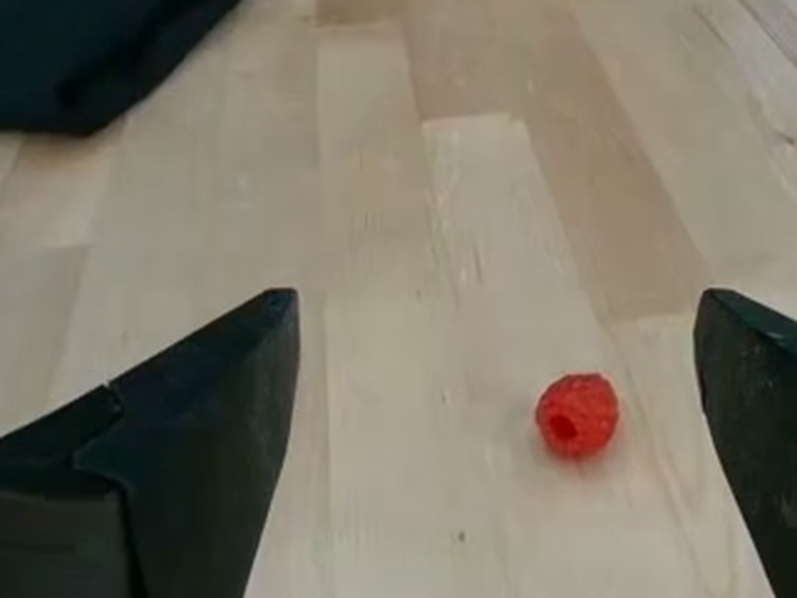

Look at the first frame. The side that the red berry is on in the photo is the right.
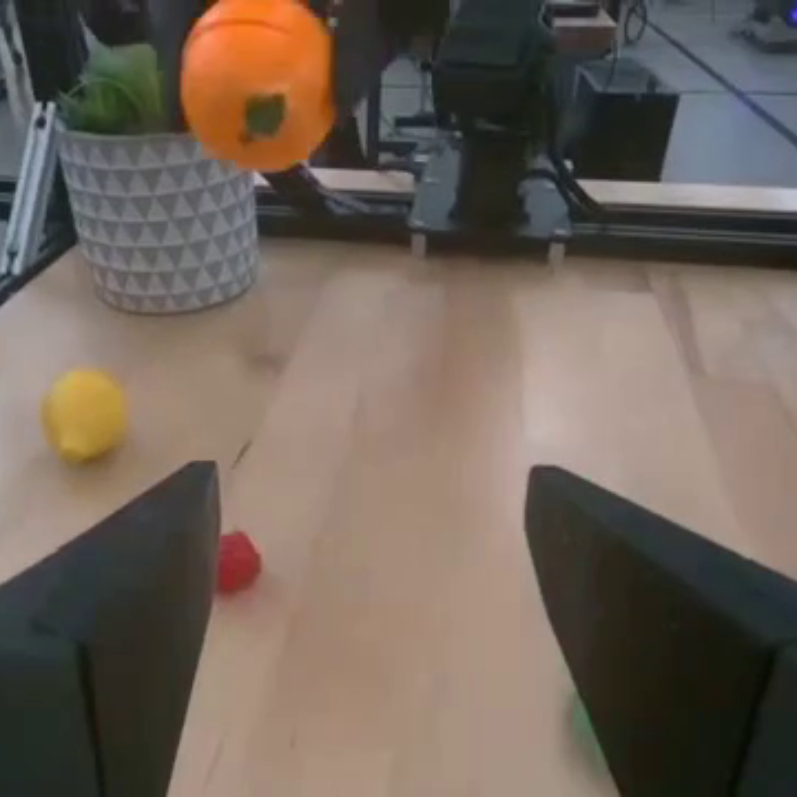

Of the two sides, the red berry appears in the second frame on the left.
